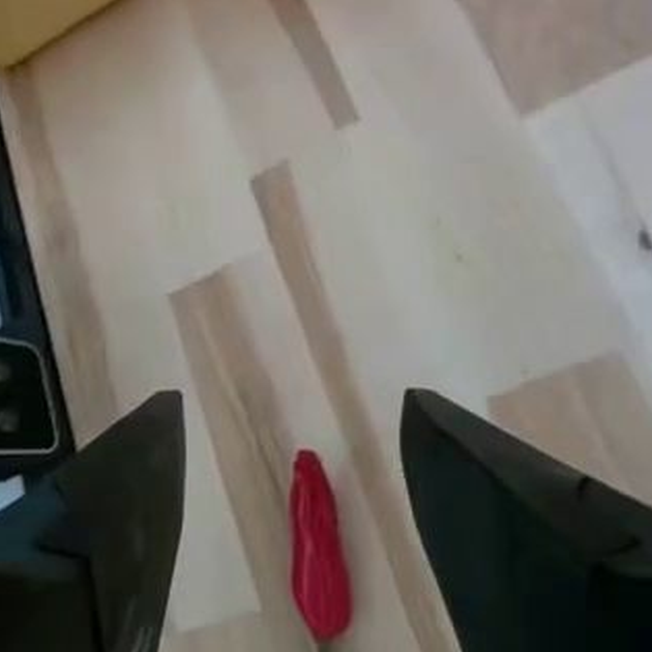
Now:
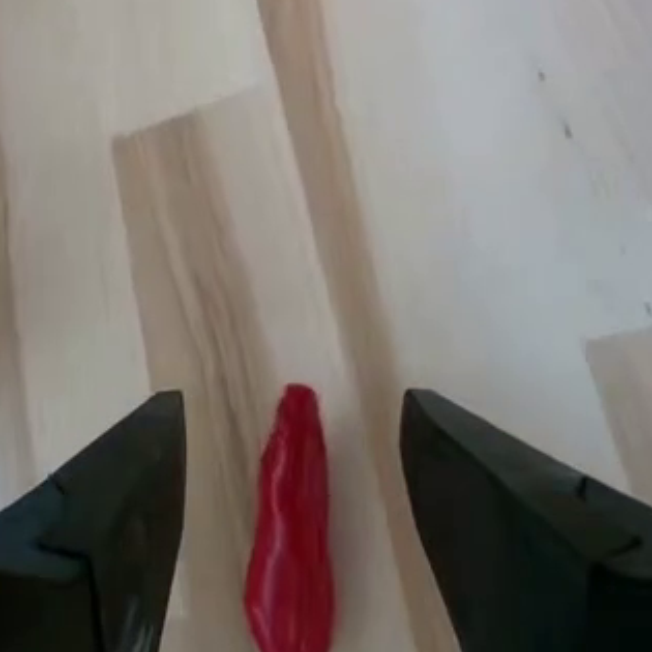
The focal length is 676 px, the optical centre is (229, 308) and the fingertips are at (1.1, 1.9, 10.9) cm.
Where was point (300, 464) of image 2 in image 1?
[315, 500]
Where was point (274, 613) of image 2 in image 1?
[310, 596]
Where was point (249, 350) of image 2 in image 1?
[277, 431]
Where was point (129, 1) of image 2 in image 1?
[167, 197]
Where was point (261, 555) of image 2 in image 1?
[299, 559]
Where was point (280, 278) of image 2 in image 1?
[290, 378]
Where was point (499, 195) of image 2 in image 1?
[423, 306]
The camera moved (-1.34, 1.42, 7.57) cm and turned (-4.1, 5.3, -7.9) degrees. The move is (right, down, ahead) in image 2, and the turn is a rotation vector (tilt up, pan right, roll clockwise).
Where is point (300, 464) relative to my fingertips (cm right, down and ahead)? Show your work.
Same point in image 1: (315, 500)
Lens distortion: small
Corrected for the turn = (315, 500) rotated by (4.1, -5.3, 7.9) degrees = (228, 453)
Disparity in x = 228 - 300 = -72 px
Pixels from centre = 228 - 229 = -1 px
Depth = (focal length · move right - pixels from centre · move ahead) / disparity = (676 · (-1.34) - (-1) · 7.57) / (-72) = (-905.84 - (-7.57)) / (-72) = -898.27 / (-72) = 12.5 cm
Right of the camera = (x - centre x) · depth / focal length = (300 - 229) · 12.5 / 676 = 1.3 cm
Down from the camera = (y - centre y) · depth / focal length = (464 - 308) · 12.5 / 676 = 2.9 cm
Offset = (right, down, depth) - fingertips = (1.3, 2.9, 12.5) - (1.1, 1.9, 10.9) = (0.2, 1.0, 1.6) cm
Would closing now pinch that exact spot? maybe
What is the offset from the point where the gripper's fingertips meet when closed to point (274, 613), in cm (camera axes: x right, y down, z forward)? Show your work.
Same point in image 1: (310, 596)
Lens distortion: small
Corrected for the turn = (310, 596) rotated by (4.1, -5.3, 7.9) degrees = (210, 543)
Disparity in y = 543 - 613 = -70 px
Pixels from centre = 543 - 308 = 235 px
Depth = (focal length · move down - pixels from centre · move ahead) / disparity = (676 · 1.42 - 235 · 7.57) / (-70) = (959.92 - 1778.95) / (-70) = -819.03 / (-70) = 11.7 cm
Right of the camera = (x - centre x) · depth / focal length = (274 - 229) · 11.7 / 676 = 0.8 cm
Down from the camera = (y - centre y) · depth / focal length = (613 - 308) · 11.7 / 676 = 5.3 cm
Offset = (right, down, depth) - fingertips = (0.8, 5.3, 11.7) - (1.1, 1.9, 10.9) = (-0.3, 3.4, 0.8) cm
Would closing now pinch that exact spot? no
